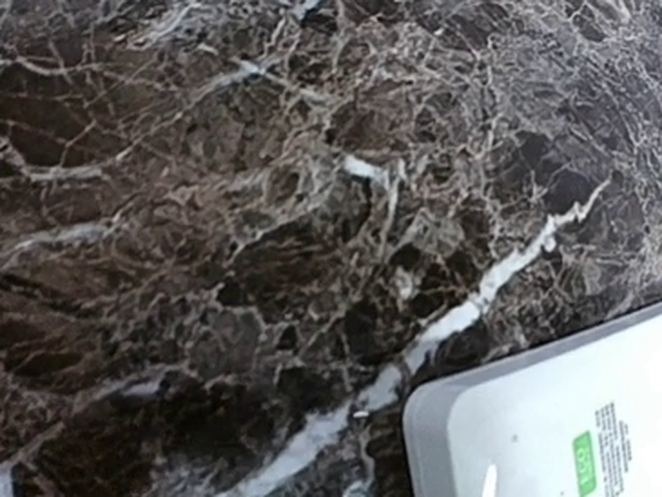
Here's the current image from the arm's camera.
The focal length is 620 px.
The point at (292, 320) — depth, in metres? 0.12 m
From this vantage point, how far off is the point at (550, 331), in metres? 0.15 m
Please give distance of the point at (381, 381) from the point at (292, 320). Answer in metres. 0.02 m
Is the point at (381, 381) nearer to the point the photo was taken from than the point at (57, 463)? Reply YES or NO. NO
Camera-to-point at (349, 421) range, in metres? 0.12 m
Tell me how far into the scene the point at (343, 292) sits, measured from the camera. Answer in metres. 0.12 m
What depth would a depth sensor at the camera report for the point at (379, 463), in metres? 0.12 m
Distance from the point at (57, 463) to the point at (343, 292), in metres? 0.06 m
